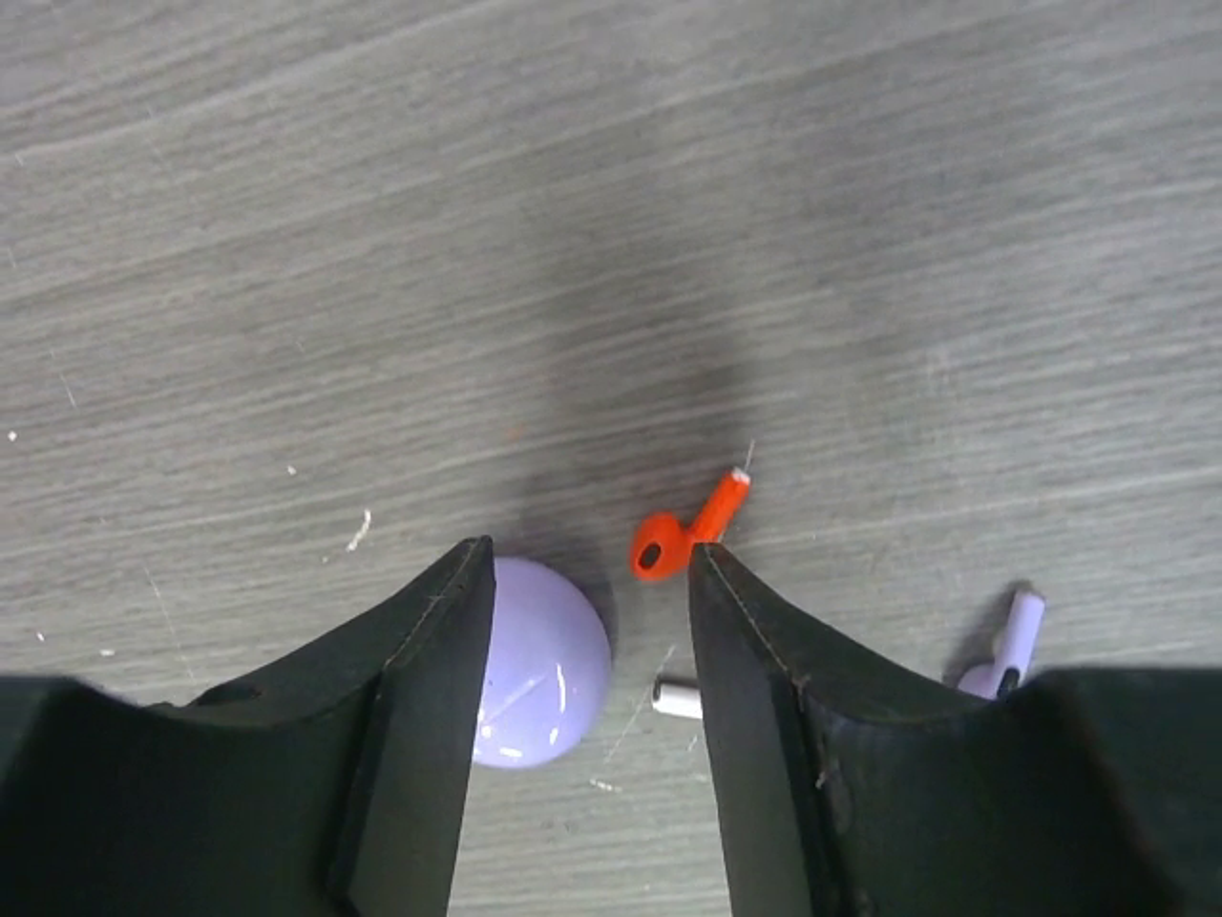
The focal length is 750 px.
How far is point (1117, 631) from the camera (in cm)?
16.2
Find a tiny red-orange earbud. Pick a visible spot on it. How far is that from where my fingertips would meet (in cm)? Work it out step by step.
Where the fingertips would meet: pixel (589, 557), depth ~ 14.9 cm
Tiny red-orange earbud: pixel (663, 545), depth ~ 16.7 cm
Ahead = object depth - fingertip depth = 16.7 - 14.9 = 1.8 cm
Right of the fingertips ~ 1.6 cm
Down from the fingertips ~ 0.0 cm
Total distance = sqrt(ahead**2 + right**2 + down**2) = sqrt(1.8**2 + 1.6**2 + 0.0**2) = 2.4 cm
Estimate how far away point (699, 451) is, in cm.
16.9
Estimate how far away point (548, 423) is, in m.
0.174
